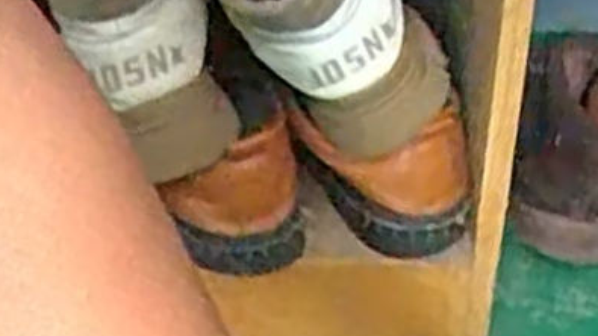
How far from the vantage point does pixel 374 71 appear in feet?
2.130

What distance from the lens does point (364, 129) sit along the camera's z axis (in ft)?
2.229

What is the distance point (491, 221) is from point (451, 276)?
4.1 cm

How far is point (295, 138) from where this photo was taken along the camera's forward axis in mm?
704

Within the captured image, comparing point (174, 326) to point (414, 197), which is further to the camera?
point (414, 197)

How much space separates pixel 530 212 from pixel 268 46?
0.293 metres

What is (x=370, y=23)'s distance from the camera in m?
0.628

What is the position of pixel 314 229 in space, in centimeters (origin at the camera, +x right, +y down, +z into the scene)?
(0.9, 3.7, 71.8)

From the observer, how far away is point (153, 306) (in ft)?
1.009

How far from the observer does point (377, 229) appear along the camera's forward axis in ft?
2.312

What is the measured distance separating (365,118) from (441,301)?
126 millimetres

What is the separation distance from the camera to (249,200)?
2.214 feet

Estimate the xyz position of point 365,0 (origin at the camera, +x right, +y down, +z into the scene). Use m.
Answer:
(0.035, -0.087, 0.612)

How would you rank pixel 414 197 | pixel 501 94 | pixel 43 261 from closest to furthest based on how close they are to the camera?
pixel 43 261 < pixel 501 94 < pixel 414 197

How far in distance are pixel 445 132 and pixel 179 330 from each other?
37.8 centimetres

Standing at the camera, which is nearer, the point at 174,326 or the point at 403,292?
the point at 174,326

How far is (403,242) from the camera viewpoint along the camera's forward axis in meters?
0.703

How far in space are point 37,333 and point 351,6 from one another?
344 millimetres

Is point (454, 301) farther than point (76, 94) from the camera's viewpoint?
Yes

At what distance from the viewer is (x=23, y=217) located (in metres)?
0.295

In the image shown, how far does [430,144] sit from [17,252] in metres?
0.405

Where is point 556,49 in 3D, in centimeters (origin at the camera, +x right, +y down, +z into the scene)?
(21.4, -9.9, 98.2)

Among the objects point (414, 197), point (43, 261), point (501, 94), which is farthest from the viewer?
point (414, 197)
